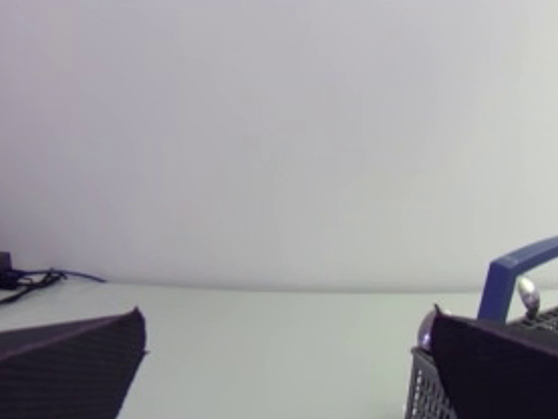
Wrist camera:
Work out how far point (117, 375) is from the camera's viewpoint.
A) 40 mm
B) 86 mm
C) 186 mm
D) 19 mm
B
How far does the camera sit from point (262, 218)?
A) 3318 mm
B) 394 mm
C) 1631 mm
D) 802 mm
D
So how far away from us is point (279, 272) in this picture?
A) 817 mm
B) 1504 mm
A
So how far is point (262, 218) from point (452, 281)?
A) 616 mm
B) 376 mm
B
How far into the scene is point (504, 156), counting from the camera?
A) 776 mm
B) 1625 mm
C) 3406 mm
A
